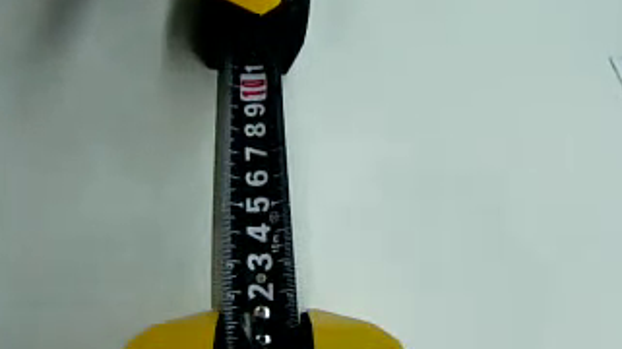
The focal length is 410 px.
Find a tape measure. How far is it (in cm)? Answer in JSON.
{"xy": [256, 282], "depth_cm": 11.5}
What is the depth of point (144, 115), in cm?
16.3
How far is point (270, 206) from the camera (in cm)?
12.9
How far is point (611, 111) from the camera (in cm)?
20.2
